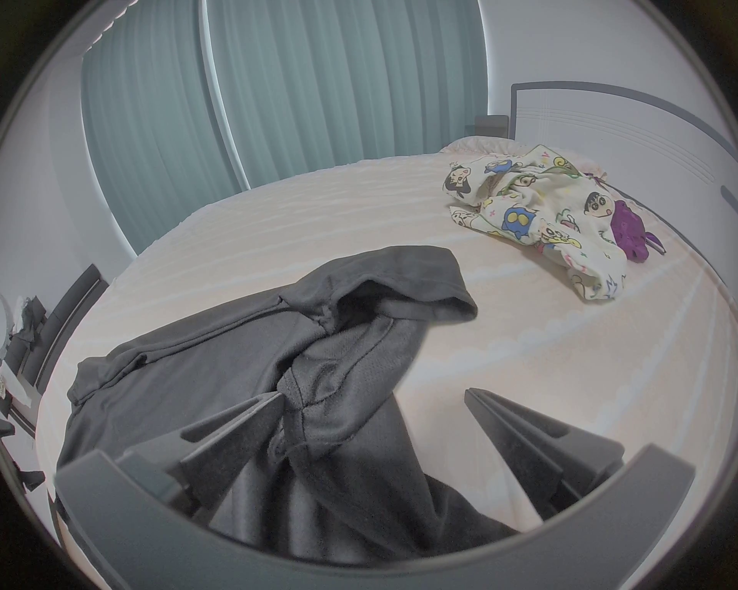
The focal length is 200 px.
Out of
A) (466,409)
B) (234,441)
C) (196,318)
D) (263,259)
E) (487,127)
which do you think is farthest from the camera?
(487,127)

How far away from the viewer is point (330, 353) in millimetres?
112

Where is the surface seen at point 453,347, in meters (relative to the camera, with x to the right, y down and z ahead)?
(0.058, 0.035, 0.128)

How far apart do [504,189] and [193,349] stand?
39.7 cm

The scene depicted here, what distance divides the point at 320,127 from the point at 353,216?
1200mm

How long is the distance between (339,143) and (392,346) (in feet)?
4.715

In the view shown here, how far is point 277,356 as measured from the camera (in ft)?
0.368

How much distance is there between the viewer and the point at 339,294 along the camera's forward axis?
0.400ft

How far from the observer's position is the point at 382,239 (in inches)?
9.76

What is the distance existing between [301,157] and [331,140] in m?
0.232

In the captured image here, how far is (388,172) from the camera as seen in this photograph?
590 mm

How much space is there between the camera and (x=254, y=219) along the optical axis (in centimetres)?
42.9

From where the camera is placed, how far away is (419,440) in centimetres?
9.0

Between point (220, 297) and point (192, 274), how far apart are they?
0.145m

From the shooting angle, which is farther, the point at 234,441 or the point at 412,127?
the point at 412,127

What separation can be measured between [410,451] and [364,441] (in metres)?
0.022

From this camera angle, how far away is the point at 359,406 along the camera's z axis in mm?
89

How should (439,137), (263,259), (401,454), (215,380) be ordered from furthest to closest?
(439,137) → (263,259) → (215,380) → (401,454)

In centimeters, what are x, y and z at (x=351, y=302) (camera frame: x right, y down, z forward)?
(-1.1, 0.5, 13.1)

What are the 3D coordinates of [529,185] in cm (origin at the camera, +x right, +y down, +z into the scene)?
(21.6, -14.7, 20.0)

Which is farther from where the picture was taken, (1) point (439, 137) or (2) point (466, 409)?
(1) point (439, 137)

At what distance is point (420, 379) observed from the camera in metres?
0.115

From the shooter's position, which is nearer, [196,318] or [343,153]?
[196,318]
